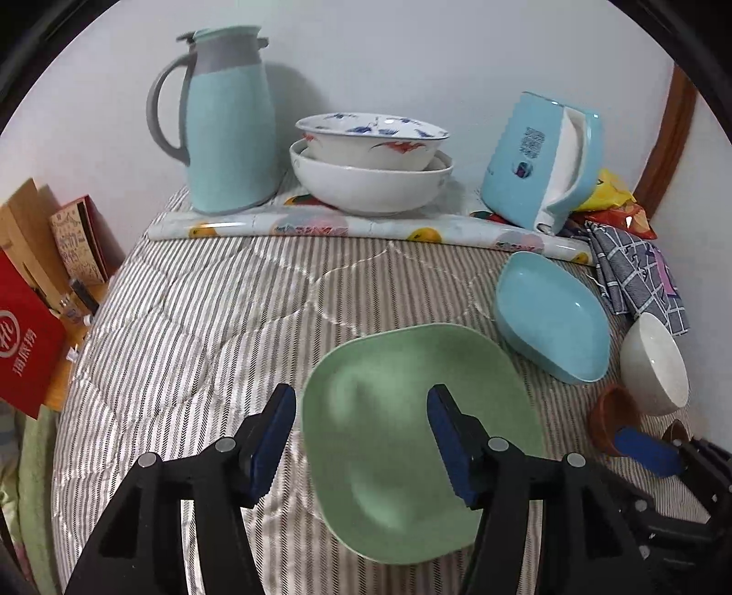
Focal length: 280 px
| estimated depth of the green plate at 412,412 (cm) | 18 |
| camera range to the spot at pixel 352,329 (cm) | 23 |
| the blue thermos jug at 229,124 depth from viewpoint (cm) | 23 |
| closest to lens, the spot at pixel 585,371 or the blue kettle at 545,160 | spot at pixel 585,371 |
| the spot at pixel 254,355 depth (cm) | 21 |
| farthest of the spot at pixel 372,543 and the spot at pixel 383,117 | spot at pixel 383,117 |
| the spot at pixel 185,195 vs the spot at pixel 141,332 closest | spot at pixel 141,332 |
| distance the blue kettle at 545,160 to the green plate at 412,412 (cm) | 34 |
